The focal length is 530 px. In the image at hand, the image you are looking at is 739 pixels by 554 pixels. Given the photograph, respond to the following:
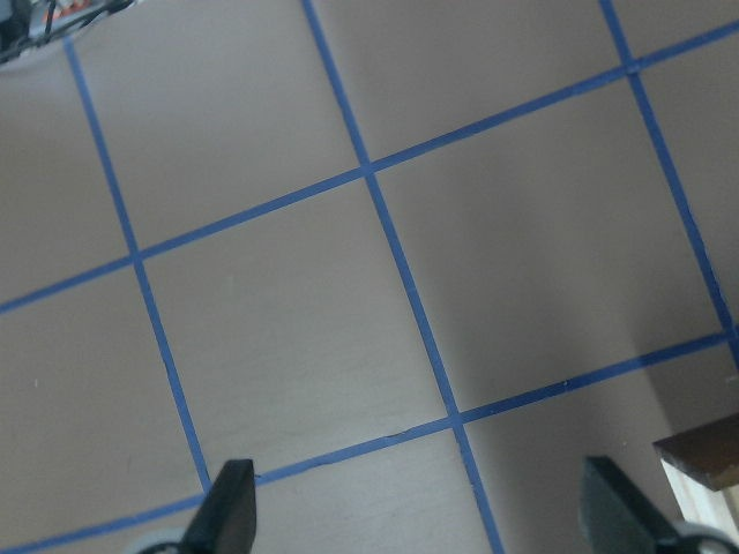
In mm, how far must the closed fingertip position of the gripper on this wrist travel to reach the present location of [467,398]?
325

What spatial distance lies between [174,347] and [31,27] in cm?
35.8

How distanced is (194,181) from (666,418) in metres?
0.476

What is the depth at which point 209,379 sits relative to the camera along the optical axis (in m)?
0.508

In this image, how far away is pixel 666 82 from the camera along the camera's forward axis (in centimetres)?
45.8

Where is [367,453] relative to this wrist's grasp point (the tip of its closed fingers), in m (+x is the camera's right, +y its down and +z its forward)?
(-0.018, 0.102, 0.324)

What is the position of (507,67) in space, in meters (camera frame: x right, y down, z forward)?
(0.119, -0.187, 0.477)

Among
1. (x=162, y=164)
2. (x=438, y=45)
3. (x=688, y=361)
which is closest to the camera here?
(x=688, y=361)

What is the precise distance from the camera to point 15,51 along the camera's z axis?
54.1cm

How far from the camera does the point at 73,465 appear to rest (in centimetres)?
52.4

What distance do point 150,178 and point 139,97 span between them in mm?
82

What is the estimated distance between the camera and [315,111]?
50.1cm

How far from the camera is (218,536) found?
0.111 meters

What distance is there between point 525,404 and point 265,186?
0.310m

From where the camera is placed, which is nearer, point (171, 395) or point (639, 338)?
point (639, 338)

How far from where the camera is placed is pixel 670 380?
0.451 meters

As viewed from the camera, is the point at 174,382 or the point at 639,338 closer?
the point at 639,338

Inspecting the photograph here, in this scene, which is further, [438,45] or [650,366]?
[438,45]

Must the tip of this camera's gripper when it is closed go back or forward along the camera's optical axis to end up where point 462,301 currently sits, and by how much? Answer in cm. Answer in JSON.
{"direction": "forward", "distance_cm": 31.6}

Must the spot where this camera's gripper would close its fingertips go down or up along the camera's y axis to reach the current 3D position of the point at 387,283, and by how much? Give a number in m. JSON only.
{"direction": "up", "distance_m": 0.052}

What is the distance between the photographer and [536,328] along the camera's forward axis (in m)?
0.467

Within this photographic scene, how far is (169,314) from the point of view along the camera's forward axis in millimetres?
516

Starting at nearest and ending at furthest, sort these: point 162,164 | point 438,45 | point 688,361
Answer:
point 688,361
point 438,45
point 162,164

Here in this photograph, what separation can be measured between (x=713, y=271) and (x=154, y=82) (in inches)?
21.32

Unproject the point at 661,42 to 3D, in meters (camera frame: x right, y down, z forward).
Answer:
(0.248, -0.203, 0.460)

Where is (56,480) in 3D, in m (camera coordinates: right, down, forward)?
(-0.316, 0.203, 0.527)

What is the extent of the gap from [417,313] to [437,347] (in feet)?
0.117
